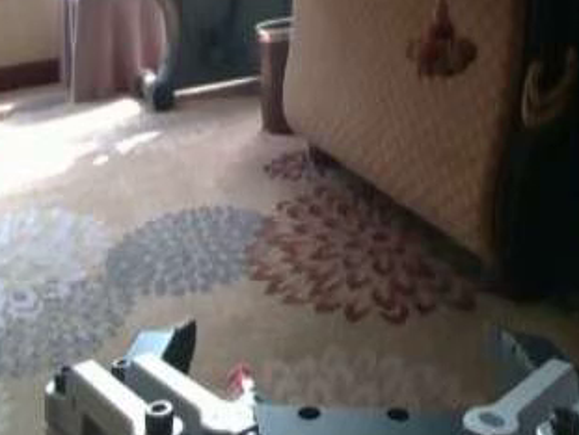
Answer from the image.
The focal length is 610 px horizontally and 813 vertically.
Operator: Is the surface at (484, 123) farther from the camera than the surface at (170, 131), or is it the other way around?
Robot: the surface at (170, 131)
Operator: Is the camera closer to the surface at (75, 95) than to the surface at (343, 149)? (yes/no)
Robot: no
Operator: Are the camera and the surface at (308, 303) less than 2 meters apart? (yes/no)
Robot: yes
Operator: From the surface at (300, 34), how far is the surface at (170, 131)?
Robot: 0.66 meters
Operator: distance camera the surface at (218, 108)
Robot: 2.20 meters
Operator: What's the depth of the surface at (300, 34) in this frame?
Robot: 1.55 meters
